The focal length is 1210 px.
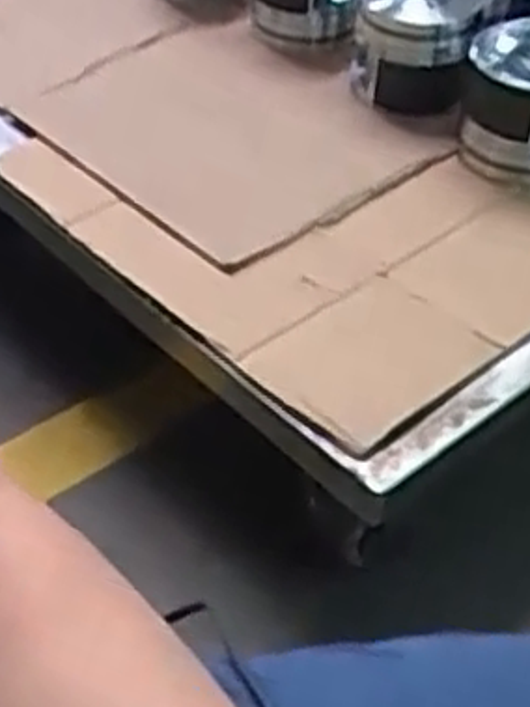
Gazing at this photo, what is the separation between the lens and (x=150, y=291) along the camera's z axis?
91.9 centimetres

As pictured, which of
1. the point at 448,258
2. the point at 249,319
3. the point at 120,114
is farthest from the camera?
the point at 120,114

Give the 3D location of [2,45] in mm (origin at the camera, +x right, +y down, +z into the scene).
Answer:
(-255, -299, 1156)

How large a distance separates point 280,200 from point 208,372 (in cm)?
20.4

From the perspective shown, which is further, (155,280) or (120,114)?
(120,114)

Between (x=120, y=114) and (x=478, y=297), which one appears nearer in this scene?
(x=478, y=297)

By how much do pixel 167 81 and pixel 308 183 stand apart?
0.551 ft

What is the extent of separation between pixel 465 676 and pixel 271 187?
0.662 metres

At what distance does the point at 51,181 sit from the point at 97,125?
4.98 inches

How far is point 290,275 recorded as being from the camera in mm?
940

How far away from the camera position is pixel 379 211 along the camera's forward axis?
1.034 m

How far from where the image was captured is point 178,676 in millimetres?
317

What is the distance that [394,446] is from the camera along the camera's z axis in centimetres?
83.2

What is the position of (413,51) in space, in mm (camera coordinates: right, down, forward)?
(127, -261, 1047)

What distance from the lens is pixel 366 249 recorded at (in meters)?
0.985

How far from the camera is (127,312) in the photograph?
936 mm

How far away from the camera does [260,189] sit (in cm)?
104.7

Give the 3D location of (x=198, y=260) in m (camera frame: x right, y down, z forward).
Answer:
(-0.052, -0.073, 0.944)

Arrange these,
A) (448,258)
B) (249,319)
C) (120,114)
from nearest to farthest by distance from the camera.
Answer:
(249,319)
(448,258)
(120,114)

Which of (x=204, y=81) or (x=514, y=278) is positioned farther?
(x=204, y=81)

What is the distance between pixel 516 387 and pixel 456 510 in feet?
0.588

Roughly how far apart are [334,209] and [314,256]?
71 mm

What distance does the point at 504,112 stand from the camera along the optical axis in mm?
1030
